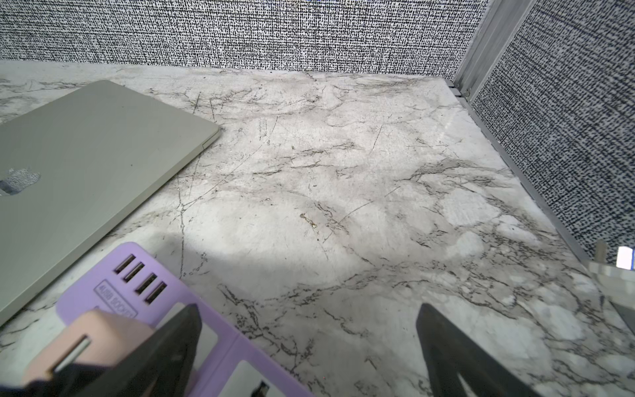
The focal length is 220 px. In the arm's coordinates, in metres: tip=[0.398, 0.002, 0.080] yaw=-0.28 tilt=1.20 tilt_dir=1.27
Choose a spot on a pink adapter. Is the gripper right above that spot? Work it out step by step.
Pink adapter: pixel (93, 340)
Where the gripper would land: (307, 349)
Offset right in the picture ≈ -0.079 m
Offset up in the picture ≈ -0.009 m (as if seen from straight overhead; perspective puts the point's pixel above the landing spot)
Picture right, in the arm's axes = (cos(yaw), sin(yaw)) = (cos(-0.28), sin(-0.28)) = (0.961, -0.276)
Picture up, in the arm's axes = (-sin(yaw), cos(yaw)) = (0.276, 0.961)
Move = offset right · picture right + offset up · picture up = -0.079 · (0.961, -0.276) + (-0.009) · (0.276, 0.961) = (-0.078, 0.013) m
New position = tip + move = (0.398, 0.002) + (-0.078, 0.013) = (0.320, 0.015) m
Length of the move = √((-0.078)² + 0.013²) = 0.079 m
Lined up (within 0.02 m)? 0.079 ≥ 0.02, so no
